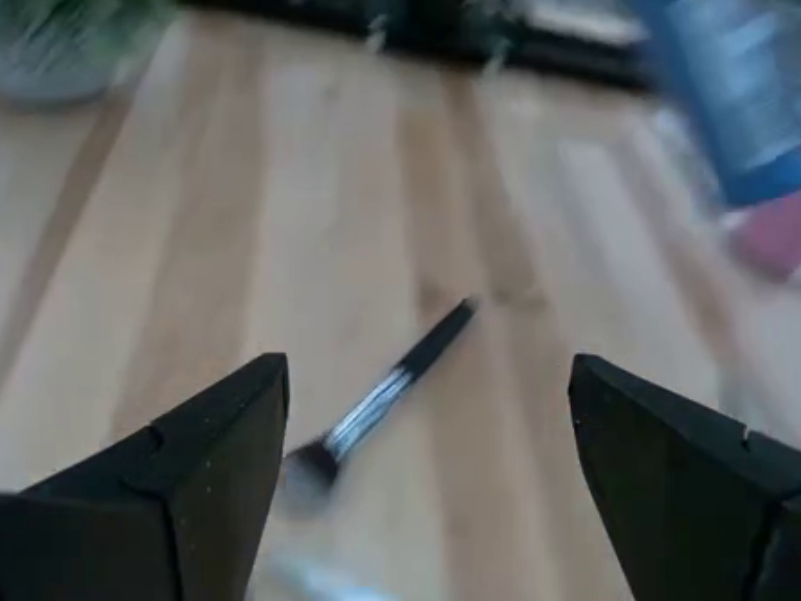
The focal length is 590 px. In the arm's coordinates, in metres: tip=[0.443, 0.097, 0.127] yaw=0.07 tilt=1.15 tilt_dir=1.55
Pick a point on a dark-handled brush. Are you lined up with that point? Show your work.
Dark-handled brush: at (382, 394)
Where the gripper would land, going straight down: below the picture
Gap right in the picture ≈ 0.020 m
Gap up in the picture ≈ 0.084 m
Picture right, in the arm's axes = (cos(yaw), sin(yaw)) = (cos(0.07), sin(0.07)) = (0.998, 0.070)
Picture up, in the arm's axes = (-sin(yaw), cos(yaw)) = (-0.070, 0.998)
Move = gap right * picture right + gap up * picture up = 0.020 * (0.998, 0.070) + 0.084 * (-0.070, 0.998) = (0.014, 0.085) m
Target = tip + move = (0.443, 0.097) + (0.014, 0.085) = (0.457, 0.182) m
Distance to move = sqrt(0.014^2 + 0.085^2) = 0.086 m
Lined up (within 0.02 m)? 0.086 >= 0.02, so no
